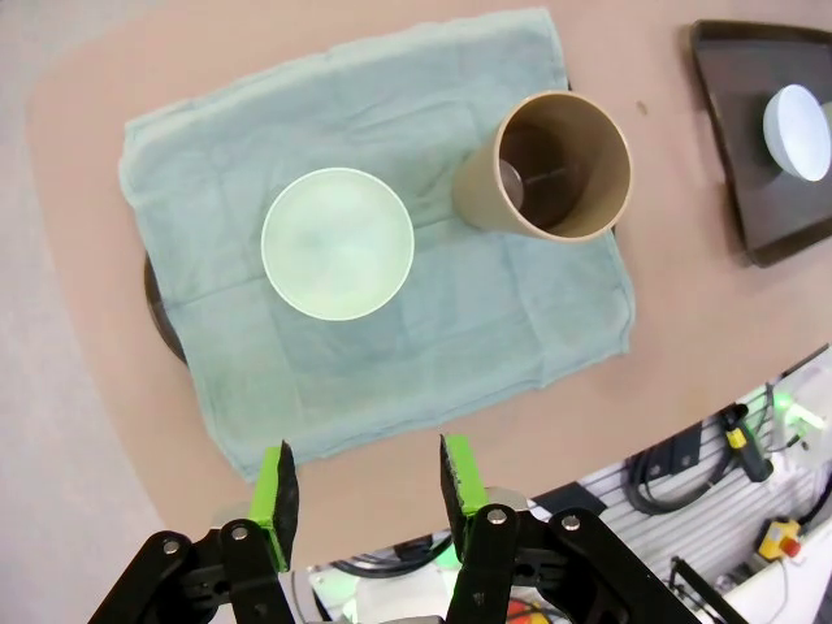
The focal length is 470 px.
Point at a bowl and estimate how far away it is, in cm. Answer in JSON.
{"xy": [336, 241], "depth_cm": 39.1}
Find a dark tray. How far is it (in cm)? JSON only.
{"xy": [746, 61], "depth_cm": 39.8}
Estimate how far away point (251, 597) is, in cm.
8.0
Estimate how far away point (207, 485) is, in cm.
42.9
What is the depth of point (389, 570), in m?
0.573
